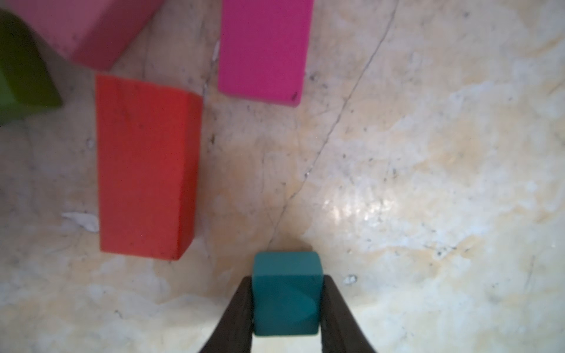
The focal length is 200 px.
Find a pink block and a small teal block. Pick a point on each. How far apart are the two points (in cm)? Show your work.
Pink block: at (265, 27), depth ≈ 6.3 cm
Small teal block: at (287, 280), depth ≈ 8.1 cm
Gap across the image ≈ 8.5 cm
Depth gap = 8.1 − 6.3 = 1.8 cm
Straight-line distance = √(gap across the image² + depth gap²) = √(8.5² + 1.8²) = 8.7 cm
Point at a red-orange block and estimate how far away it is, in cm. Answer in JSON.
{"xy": [148, 115], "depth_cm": 6.6}
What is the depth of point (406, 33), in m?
0.079
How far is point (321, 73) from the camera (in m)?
0.080
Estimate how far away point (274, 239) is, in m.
0.095
